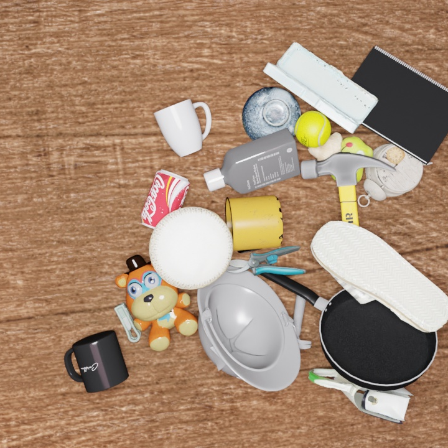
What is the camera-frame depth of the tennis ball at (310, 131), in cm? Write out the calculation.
Edge pixels: (294, 129), (331, 129)
Physical span parallel to the image plane ≈ 6.7 cm
Span in the image = 331 − 294 = 37 px
Focal length ≈ 570 px
Depth = focal length × physical span ÷ span in the image = 570 × 6.7 ÷ 37 = 103.2 cm
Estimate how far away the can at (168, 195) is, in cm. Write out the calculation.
Edge pixels: (172, 172), (152, 228)
Physical span parallel to the image plane ≈ 10.8 cm
Span in the image = √((172 − 152)² + (228 − 172)²) = 59 px
Depth = focal length × physical span ÷ span in the image = 570 × 10.8 ÷ 59 = 104.3 cm
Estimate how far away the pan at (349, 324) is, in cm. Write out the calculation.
Edge pixels: (262, 274), (430, 365)
Physical span parallel to the image plane ≈ 34.8 cm
Span in the image = √((430 − 262)² + (365 − 274)²) = 191 px
Depth = focal length × physical span ÷ span in the image = 570 × 34.8 ÷ 191 = 103.9 cm
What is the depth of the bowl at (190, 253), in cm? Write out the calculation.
Edge pixels: (149, 248), (233, 248)
Physical span parallel to the image plane ≈ 14.9 cm
Span in the image = 233 − 149 = 84 px
Depth = focal length × physical span ÷ span in the image = 570 × 14.9 ÷ 84 = 101.1 cm
